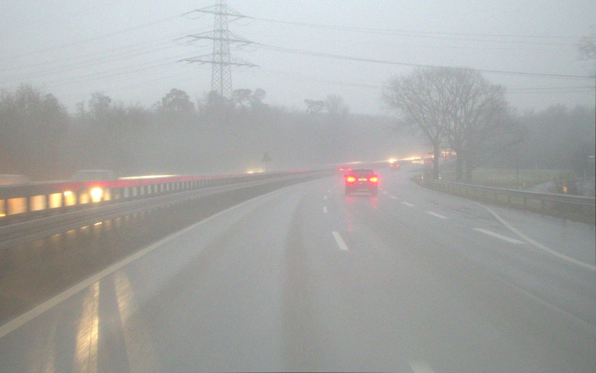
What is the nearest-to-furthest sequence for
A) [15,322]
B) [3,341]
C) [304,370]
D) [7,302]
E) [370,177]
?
1. [304,370]
2. [3,341]
3. [15,322]
4. [7,302]
5. [370,177]

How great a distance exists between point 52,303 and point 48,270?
347 centimetres

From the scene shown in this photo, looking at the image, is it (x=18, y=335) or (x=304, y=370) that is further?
(x=18, y=335)

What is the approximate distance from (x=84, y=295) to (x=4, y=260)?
5064mm

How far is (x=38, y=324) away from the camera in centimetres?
1036

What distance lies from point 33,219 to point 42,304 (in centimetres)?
576

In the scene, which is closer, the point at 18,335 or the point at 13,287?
the point at 18,335

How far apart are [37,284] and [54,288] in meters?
0.28

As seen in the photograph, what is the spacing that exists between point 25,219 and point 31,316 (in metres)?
6.35

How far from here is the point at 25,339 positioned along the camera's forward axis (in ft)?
30.9

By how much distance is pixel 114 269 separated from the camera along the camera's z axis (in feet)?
51.4

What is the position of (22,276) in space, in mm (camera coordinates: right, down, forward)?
(-3568, 1216, 13890)

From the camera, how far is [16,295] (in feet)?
40.5

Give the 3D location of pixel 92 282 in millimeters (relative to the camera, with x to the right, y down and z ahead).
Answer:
(-2666, 1292, 13927)

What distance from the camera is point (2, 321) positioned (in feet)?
33.8

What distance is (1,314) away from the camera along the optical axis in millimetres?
10555

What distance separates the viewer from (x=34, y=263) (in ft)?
52.5

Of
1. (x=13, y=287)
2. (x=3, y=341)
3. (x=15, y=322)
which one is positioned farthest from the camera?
(x=13, y=287)

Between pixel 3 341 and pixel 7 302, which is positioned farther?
pixel 7 302

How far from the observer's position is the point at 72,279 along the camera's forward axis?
46.7 feet

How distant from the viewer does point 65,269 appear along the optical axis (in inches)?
601

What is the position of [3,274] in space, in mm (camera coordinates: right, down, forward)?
(-3902, 1219, 14210)

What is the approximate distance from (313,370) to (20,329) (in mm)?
3293
